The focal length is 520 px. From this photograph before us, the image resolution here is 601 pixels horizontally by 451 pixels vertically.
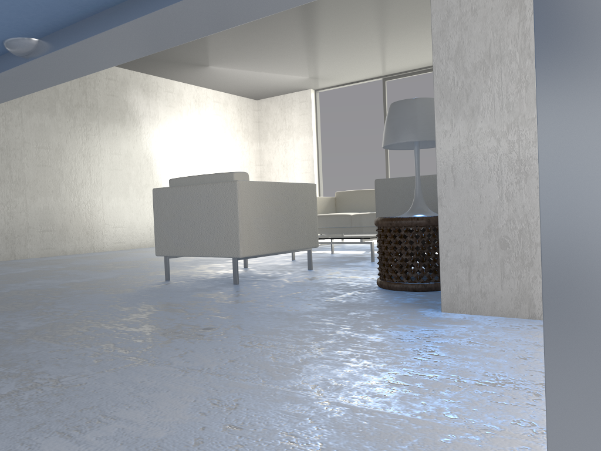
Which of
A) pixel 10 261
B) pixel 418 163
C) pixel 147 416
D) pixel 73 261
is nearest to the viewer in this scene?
pixel 147 416

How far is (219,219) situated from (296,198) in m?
0.59

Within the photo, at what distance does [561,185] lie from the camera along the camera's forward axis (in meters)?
0.53

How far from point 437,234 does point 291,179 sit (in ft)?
22.2

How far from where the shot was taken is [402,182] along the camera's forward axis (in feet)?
10.5

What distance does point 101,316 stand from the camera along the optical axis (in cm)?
214

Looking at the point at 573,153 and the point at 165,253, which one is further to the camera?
the point at 165,253

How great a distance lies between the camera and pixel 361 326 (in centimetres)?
177

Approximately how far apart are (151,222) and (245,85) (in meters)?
2.69

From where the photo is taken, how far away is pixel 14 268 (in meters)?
4.80

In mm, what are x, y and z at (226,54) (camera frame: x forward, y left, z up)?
(6776, 967, 2220)

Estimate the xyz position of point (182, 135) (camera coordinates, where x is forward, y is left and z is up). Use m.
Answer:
(8.03, 1.82, 1.39)

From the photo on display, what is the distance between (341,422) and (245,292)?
1.73m

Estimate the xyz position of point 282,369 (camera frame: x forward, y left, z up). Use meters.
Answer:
(1.31, 0.04, -0.36)

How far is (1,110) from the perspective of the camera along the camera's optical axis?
5.87 meters

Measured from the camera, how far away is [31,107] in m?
6.14

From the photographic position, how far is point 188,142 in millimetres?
8137

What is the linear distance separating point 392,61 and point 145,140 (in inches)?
145

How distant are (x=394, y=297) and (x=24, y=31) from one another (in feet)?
5.83

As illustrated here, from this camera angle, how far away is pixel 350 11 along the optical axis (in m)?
5.48

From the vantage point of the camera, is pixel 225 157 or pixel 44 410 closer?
pixel 44 410

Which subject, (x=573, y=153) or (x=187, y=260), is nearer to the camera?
(x=573, y=153)

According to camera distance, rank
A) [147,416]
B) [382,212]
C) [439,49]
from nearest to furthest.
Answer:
[147,416], [439,49], [382,212]
